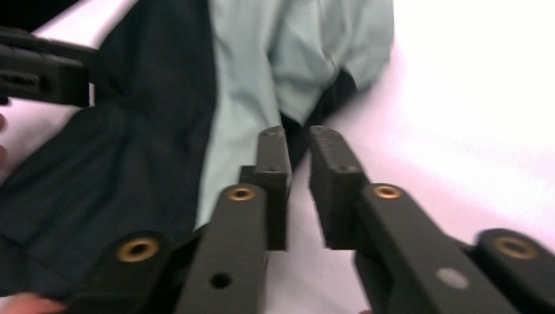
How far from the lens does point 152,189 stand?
17.0 cm

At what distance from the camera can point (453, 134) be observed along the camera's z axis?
149 mm

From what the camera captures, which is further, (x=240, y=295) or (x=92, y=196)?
(x=92, y=196)

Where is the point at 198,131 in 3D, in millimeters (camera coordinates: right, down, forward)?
(-49, -16, 178)

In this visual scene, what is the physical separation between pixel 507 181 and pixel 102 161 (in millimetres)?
234

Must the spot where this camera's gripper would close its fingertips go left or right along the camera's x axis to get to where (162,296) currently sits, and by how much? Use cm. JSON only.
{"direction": "left", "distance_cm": 3.1}

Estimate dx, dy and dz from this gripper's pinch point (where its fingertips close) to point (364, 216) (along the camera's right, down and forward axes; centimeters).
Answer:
(1.3, 0.6, -4.3)

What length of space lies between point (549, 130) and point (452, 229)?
0.07m

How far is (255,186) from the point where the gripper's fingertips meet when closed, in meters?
0.04

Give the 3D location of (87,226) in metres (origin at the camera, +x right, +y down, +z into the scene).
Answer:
(-0.110, 0.040, 0.164)

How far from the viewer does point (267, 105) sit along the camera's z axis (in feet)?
0.48

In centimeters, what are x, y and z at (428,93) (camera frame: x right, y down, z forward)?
(9.1, -3.8, 16.8)

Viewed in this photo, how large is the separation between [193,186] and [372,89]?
0.13 meters

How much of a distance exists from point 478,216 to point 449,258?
90 mm

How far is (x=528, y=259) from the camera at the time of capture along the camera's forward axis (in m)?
0.06

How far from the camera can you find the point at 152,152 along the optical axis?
0.604 ft

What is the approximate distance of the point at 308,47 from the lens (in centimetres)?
13.8

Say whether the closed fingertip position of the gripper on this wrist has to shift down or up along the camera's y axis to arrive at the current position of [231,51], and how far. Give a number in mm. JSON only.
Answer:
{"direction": "up", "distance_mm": 70}

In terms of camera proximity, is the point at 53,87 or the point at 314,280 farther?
the point at 53,87

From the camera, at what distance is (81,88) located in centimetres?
16.3

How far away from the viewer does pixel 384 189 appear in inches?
2.93

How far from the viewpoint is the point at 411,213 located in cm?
6.5

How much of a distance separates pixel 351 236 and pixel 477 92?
136 millimetres

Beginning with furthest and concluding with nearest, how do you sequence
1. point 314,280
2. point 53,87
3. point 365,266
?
point 53,87 → point 314,280 → point 365,266

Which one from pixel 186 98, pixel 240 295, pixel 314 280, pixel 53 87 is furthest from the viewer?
pixel 186 98

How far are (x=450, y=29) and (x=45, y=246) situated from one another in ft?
0.96
